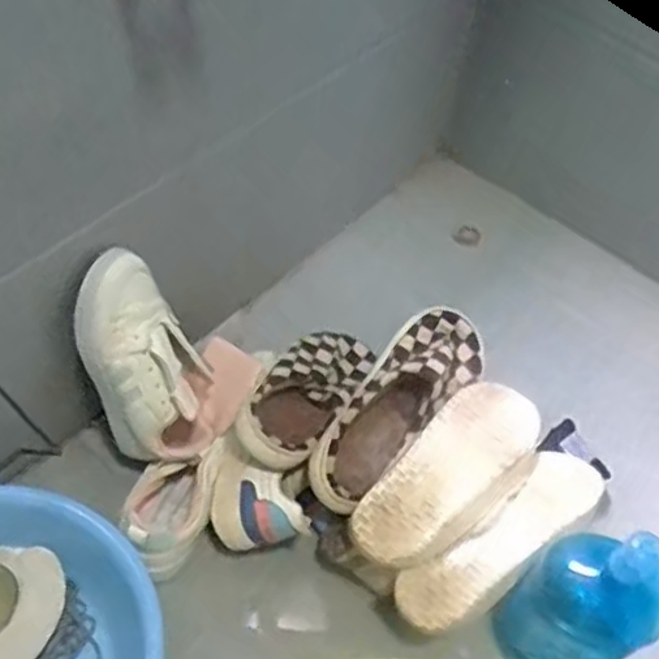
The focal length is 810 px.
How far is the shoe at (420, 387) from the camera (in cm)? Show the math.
Opposite edges: (470, 322), (310, 492)
Physical size across the line of sight ≈ 24.9 cm
Size in pixels = √((470 - 310)² + (492 - 322)²) = 233 px
Depth = focal length × physical size / size in pixels = 810 × 24.9 / 233 = 86.6 cm
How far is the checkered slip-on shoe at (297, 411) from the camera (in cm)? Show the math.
Opposite edges: (345, 334), (258, 465)
Physical size across the line of sight ≈ 17.9 cm
Size in pixels = √((345 - 258)² + (465 - 334)²) = 157 px
Depth = focal length × physical size / size in pixels = 810 × 17.9 / 157 = 92.4 cm
